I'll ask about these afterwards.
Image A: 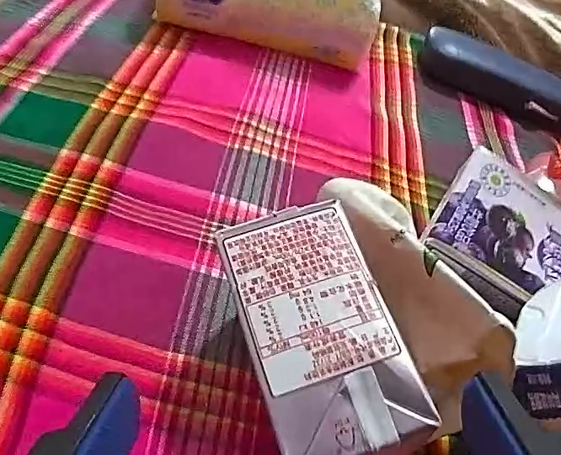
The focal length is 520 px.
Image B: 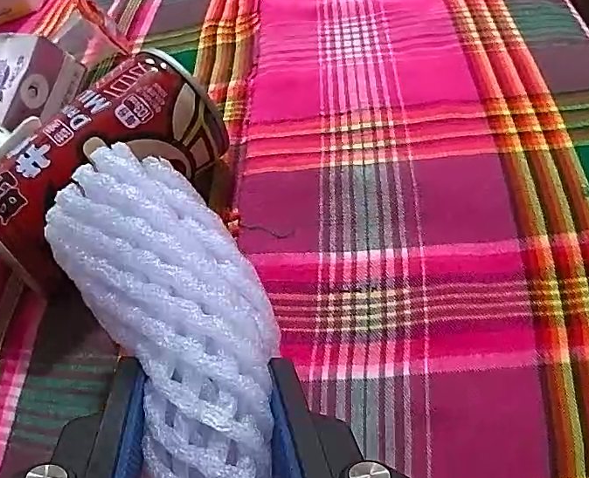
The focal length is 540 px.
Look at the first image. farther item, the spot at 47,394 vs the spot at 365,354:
spot at 47,394
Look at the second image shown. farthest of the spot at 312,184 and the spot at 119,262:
spot at 312,184
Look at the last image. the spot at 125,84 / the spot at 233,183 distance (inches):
2.1
